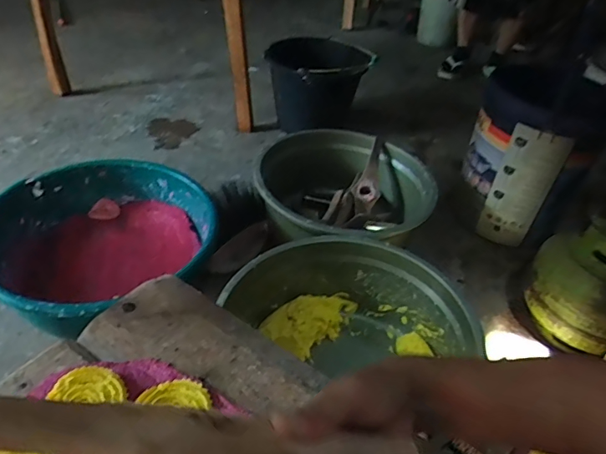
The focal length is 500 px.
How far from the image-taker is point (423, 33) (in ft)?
7.082

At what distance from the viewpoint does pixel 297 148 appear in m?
1.319

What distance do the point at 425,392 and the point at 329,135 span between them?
40.31 inches

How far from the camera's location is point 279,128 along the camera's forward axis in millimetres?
1583

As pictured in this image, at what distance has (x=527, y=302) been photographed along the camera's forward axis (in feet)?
3.268

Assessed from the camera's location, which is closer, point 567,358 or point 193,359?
point 567,358

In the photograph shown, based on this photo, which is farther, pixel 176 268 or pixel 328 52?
pixel 328 52

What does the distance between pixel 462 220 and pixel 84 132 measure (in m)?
1.143

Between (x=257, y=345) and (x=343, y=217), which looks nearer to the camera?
(x=257, y=345)

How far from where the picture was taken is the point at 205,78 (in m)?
1.810

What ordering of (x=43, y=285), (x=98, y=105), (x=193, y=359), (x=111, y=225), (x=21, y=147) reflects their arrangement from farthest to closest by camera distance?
(x=98, y=105)
(x=21, y=147)
(x=111, y=225)
(x=43, y=285)
(x=193, y=359)

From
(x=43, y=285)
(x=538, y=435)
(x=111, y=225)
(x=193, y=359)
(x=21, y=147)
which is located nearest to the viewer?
(x=538, y=435)

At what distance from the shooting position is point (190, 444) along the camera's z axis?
8.86 inches

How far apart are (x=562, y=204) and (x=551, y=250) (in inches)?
6.03

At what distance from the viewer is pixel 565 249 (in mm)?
943

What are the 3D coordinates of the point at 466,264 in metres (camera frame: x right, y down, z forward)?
(0.398, 0.092, 1.203)

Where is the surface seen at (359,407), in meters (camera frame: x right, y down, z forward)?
(0.033, 0.108, 0.295)

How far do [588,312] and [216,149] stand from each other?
103.2 centimetres

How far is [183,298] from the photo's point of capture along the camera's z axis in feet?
1.998

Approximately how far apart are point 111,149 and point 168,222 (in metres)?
0.541

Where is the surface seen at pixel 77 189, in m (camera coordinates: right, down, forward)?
(-0.495, -0.083, 1.088)

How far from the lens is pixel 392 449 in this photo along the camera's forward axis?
31.5 centimetres

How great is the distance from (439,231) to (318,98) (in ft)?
1.793
